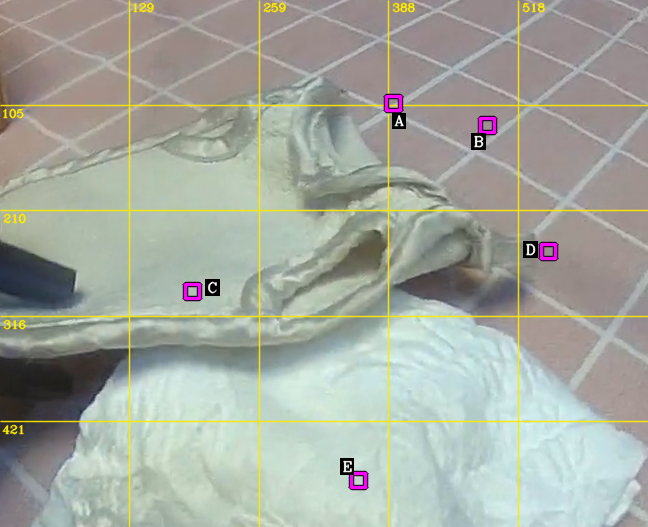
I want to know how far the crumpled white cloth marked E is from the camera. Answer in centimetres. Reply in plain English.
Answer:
Depth: 12.8 cm.
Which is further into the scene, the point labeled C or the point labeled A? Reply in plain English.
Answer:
The more distant is the point labeled A.
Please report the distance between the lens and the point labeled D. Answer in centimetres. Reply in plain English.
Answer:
The camera is 23.2 cm from the point labeled D.
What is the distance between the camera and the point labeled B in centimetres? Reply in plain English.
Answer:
The camera is 28.1 cm from the point labeled B.
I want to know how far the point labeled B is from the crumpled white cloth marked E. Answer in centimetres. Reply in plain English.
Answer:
Roughly 18.8 cm.
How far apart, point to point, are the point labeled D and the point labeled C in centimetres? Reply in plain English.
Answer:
It comes to 12.6 cm.
